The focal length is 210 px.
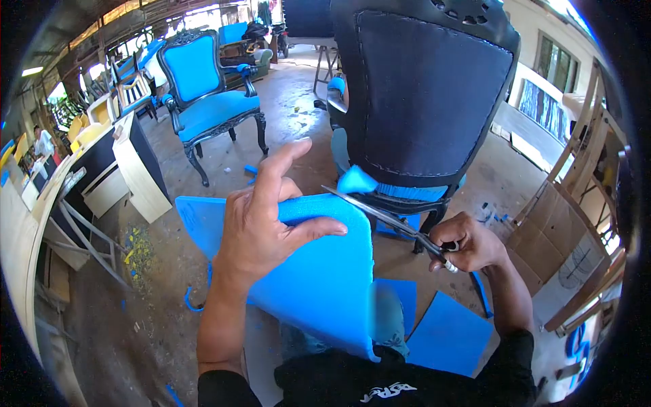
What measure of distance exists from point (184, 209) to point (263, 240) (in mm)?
291

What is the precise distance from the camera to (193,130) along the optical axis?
1.09m

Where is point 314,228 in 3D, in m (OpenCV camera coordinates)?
(-0.002, 0.025, 0.188)

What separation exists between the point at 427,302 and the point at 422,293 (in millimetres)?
54

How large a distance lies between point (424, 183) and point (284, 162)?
1.883ft

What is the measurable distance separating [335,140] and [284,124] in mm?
1338

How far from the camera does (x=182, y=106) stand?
120.2 centimetres

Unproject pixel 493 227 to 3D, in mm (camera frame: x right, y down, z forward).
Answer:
(1134, 174, 968)

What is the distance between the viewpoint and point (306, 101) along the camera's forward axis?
2.34 metres

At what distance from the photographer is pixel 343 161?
731 mm

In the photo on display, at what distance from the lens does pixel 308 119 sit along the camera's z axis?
1989mm

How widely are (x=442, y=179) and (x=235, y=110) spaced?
4.070ft

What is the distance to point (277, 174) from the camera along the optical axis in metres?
0.15

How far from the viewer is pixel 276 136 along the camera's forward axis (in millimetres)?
1771

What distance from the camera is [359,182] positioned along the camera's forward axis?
20.5 centimetres

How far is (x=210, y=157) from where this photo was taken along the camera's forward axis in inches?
64.01

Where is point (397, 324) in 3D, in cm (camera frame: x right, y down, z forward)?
(26.7, 40.9, 55.8)
